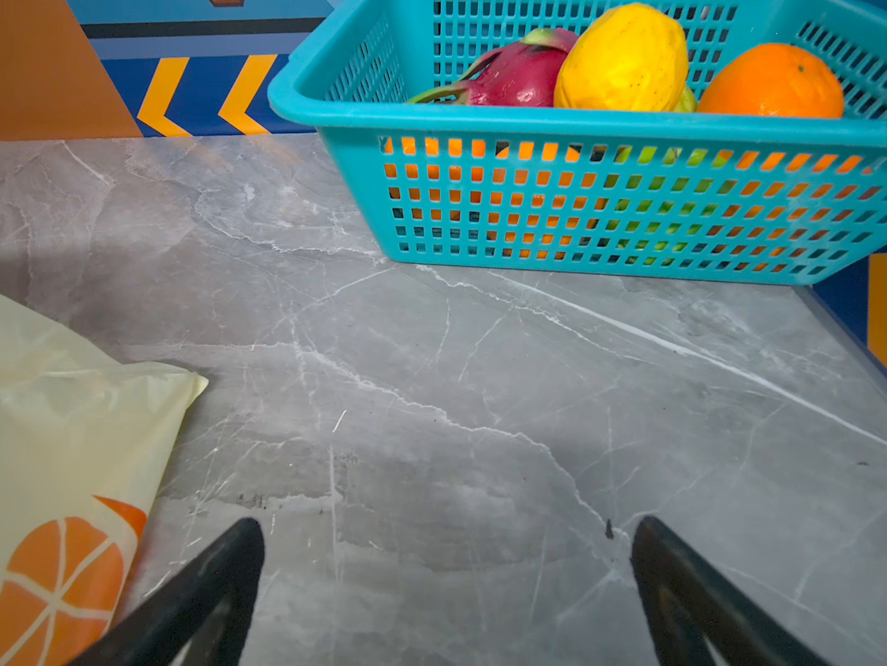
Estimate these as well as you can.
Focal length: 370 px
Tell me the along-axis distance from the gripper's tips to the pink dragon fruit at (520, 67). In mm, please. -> Roughly 255 mm.
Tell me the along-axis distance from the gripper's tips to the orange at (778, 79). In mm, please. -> Roughly 198 mm.
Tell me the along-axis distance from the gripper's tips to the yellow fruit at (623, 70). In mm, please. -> Roughly 189 mm.
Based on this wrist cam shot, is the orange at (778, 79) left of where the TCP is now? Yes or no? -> No.
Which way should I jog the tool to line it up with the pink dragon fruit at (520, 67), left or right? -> Right.
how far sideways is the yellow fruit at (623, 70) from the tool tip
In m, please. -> Right by 0.105 m.
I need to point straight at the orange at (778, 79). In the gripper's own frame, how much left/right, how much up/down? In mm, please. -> Right by 203 mm, up by 109 mm.
